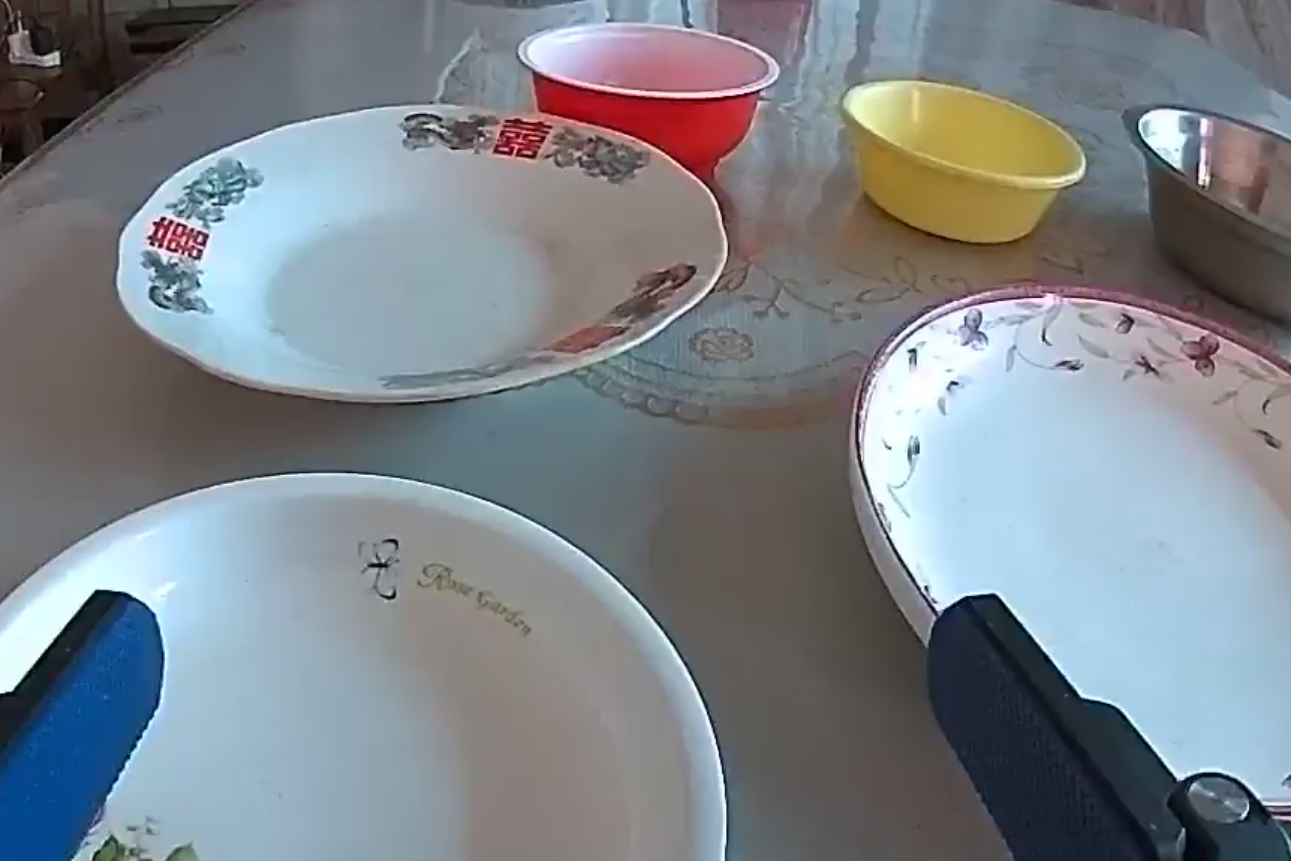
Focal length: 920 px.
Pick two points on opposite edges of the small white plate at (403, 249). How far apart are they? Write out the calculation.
True size ≈ 19.4 cm
Edge pixels: (118, 265), (725, 242)
Size in pixels = √((725 - 118)² + (265 - 242)²) = 607 px
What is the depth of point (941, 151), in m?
0.422
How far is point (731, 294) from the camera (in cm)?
33.0
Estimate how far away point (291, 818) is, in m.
0.157
